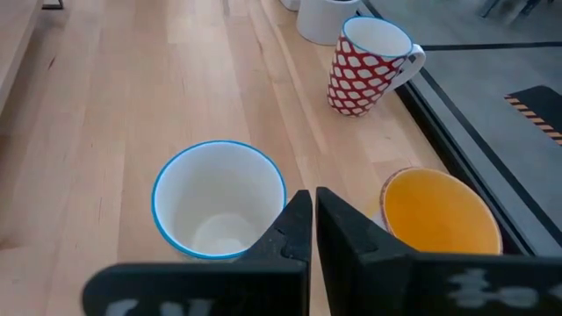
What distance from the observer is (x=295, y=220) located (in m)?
0.077

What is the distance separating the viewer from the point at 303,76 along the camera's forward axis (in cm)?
43.1

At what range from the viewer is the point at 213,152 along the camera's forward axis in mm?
205

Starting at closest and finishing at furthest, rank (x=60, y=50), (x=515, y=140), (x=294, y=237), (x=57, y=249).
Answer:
(x=294, y=237), (x=57, y=249), (x=60, y=50), (x=515, y=140)

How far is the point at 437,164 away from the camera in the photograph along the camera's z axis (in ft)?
1.194

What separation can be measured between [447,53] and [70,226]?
2582mm

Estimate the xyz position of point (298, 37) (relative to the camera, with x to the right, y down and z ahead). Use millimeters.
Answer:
(32, -207, 493)

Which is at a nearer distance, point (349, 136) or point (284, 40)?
point (349, 136)

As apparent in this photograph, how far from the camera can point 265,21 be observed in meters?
0.509

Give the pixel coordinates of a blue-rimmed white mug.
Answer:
[219,197]

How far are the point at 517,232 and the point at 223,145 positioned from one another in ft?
1.054

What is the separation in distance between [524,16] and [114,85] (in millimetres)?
3819

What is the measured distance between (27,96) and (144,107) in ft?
0.431

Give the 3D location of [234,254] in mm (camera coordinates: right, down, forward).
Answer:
(-26, 57, 167)

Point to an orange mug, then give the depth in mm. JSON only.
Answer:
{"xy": [440, 211], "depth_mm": 231}

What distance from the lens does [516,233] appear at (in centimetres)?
30.2

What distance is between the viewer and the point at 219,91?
386 millimetres

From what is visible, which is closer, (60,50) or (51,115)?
(51,115)

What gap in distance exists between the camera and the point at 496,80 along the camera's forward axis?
2056 mm
